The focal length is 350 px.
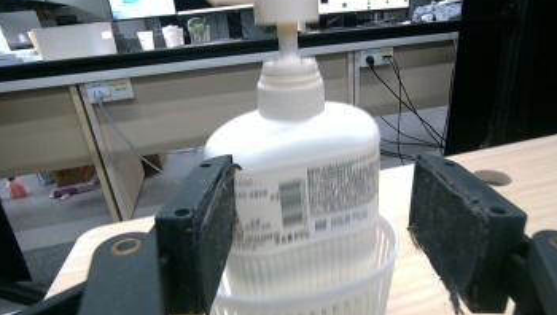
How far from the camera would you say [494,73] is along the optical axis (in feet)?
4.169

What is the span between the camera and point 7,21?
3.635 meters

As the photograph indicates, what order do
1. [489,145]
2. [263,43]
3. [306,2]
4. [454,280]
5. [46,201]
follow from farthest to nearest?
1. [46,201]
2. [489,145]
3. [263,43]
4. [306,2]
5. [454,280]

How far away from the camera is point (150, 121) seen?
60.28 inches

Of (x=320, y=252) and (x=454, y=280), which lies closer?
(x=454, y=280)

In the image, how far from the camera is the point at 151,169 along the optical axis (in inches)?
86.24

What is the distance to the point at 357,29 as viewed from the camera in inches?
42.50

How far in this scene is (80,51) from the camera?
4.544 feet

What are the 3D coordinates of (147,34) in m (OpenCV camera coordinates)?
(-0.641, -0.604, 1.719)

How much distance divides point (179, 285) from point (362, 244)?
0.455 ft

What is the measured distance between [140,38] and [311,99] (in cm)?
178.4

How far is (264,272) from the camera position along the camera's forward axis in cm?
18.1

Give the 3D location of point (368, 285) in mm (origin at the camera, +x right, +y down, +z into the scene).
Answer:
(52, 74, 196)

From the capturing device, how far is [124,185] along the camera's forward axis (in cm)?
170.4

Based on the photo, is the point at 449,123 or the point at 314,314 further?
the point at 449,123

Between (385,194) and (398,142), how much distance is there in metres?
1.516

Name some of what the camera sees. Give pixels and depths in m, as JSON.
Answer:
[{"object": "bottle", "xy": [303, 171], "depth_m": 0.165}]

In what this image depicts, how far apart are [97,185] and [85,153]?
2.100ft
